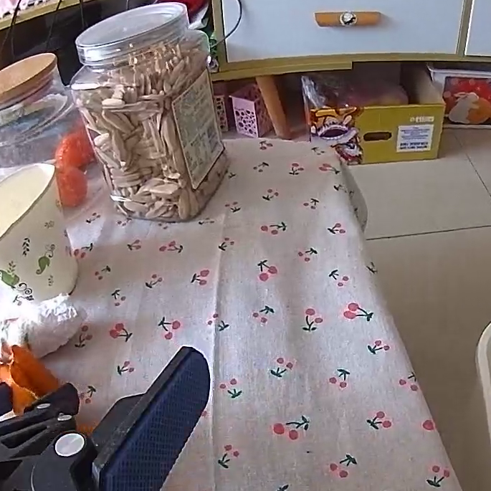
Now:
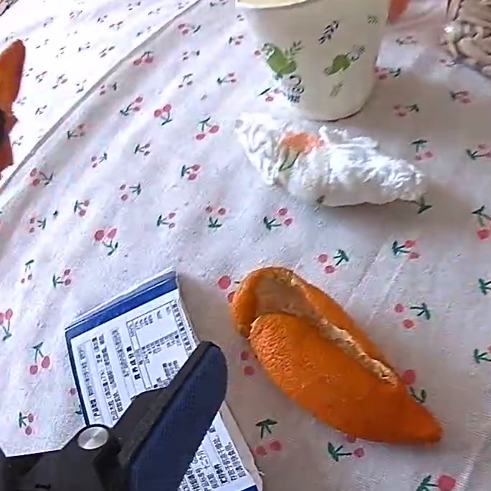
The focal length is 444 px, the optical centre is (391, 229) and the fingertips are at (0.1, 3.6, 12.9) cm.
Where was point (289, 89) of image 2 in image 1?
[23, 293]
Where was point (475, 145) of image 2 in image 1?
[150, 276]
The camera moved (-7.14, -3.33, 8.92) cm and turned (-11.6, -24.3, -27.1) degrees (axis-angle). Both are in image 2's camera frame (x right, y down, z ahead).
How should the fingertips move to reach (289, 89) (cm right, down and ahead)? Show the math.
In image 1: (23, 293)
Lens distortion: too large to triangulate
Depth ≈ 20.9 cm
Right of the camera ≈ -5.0 cm
Down from the camera ≈ -7.0 cm
From the fingertips = (right, down, depth) - fingertips = (-5.0, -7.0, 20.9) - (0.1, 3.6, 12.9) = (-5.1, -10.6, 8.0) cm
If I closed now, would that point be between the fingertips? no
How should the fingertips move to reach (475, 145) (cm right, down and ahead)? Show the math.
In image 1: (150, 276)
Lens distortion: too large to triangulate
Depth ≈ 22.5 cm
Right of the camera ≈ 4.4 cm
Down from the camera ≈ -4.4 cm
From the fingertips = (right, down, depth) - fingertips = (4.4, -4.4, 22.5) - (0.1, 3.6, 12.9) = (4.3, -8.0, 9.6) cm
If I closed now, would that point be between the fingertips? no
